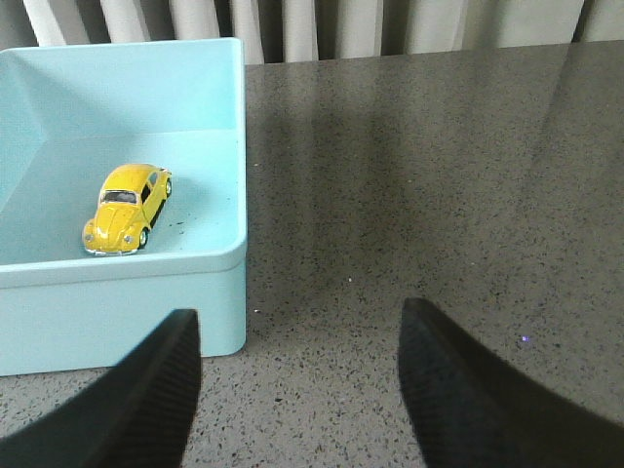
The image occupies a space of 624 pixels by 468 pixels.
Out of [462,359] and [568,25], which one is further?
[568,25]

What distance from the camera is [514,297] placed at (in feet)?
1.162

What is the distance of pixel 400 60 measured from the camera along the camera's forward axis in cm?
70.2

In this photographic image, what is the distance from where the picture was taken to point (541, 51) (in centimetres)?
71.8

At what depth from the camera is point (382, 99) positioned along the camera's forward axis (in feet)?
1.990

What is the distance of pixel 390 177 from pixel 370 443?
26.5cm

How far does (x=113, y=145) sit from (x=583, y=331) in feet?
1.532

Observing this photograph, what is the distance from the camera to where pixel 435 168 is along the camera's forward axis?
1.594 ft

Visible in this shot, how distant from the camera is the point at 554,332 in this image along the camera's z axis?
330 millimetres

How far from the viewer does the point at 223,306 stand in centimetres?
27.6

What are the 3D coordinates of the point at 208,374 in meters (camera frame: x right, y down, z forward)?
(-0.066, 0.103, 0.305)

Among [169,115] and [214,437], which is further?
[169,115]

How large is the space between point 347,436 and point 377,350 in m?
0.062

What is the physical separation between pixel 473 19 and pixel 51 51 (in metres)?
0.566

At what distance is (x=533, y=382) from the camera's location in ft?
0.260

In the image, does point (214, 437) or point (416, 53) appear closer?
point (214, 437)

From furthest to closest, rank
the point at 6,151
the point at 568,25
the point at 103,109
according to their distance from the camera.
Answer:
the point at 568,25 > the point at 103,109 > the point at 6,151

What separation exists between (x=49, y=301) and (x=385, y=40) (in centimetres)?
61.0

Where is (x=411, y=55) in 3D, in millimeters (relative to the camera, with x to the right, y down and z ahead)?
(148, -235, 718)

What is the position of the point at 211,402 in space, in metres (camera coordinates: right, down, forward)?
(-0.061, 0.115, 0.291)

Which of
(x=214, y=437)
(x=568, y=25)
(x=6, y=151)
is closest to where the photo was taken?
(x=214, y=437)

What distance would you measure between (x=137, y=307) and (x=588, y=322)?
11.74 inches

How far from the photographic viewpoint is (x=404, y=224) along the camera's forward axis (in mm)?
419
